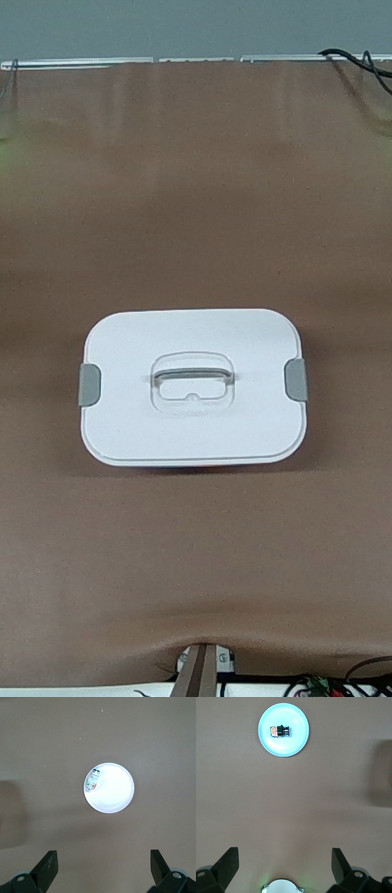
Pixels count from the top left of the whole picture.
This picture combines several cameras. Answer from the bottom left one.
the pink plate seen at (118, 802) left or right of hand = Right.
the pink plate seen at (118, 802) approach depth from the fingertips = 17.2 in.
